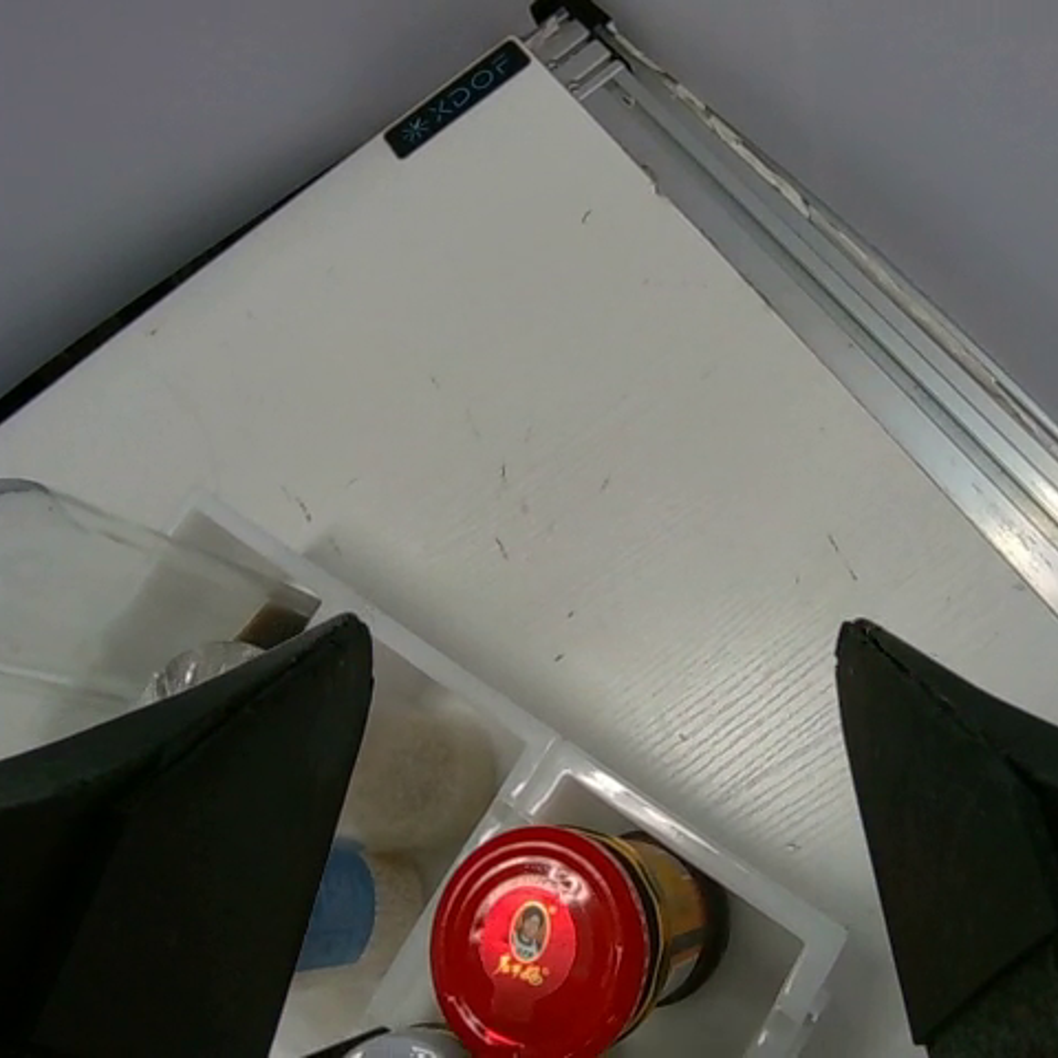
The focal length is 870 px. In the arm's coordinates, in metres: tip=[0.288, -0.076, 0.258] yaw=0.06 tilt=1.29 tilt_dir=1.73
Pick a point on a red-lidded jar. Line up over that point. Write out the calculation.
Red-lidded jar: at (567, 931)
Spot straight below the gripper: (808, 788)
Gap right in the image ~ -0.050 m
Gap up in the image ~ -0.051 m
Image right, in the arm's axes = (cos(yaw), sin(yaw)) = (cos(0.06), sin(0.06)) = (0.998, 0.060)
Image up, in the arm's axes = (-sin(yaw), cos(yaw)) = (-0.060, 0.998)
Move = gap right * image right + gap up * image up = -0.050 * (0.998, 0.060) + (-0.051) * (-0.060, 0.998) = (-0.047, -0.054) m
Goal = tip + move = (0.288, -0.076) + (-0.047, -0.054) = (0.241, -0.130) m
Distance to move = sqrt((-0.047)**2 + (-0.054)**2) = 0.072 m
Lined up before the move (within 0.02 m)? 0.072 >= 0.02, so no
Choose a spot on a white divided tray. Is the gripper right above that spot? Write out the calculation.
White divided tray: at (715, 1026)
Spot straight below the gripper: (808, 788)
Gap right in the image ~ -0.043 m
Gap up in the image ~ -0.091 m
Image right, in the arm's axes = (cos(yaw), sin(yaw)) = (cos(0.06), sin(0.06)) = (0.998, 0.060)
Image up, in the arm's axes = (-sin(yaw), cos(yaw)) = (-0.060, 0.998)
Move = gap right * image right + gap up * image up = -0.043 * (0.998, 0.060) + (-0.091) * (-0.060, 0.998) = (-0.037, -0.093) m
Goal = tip + move = (0.288, -0.076) + (-0.037, -0.093) = (0.251, -0.169) m
Distance to move = sqrt((-0.037)**2 + (-0.093)**2) = 0.100 m
Lined up (within 0.02 m)? 0.100 >= 0.02, so no
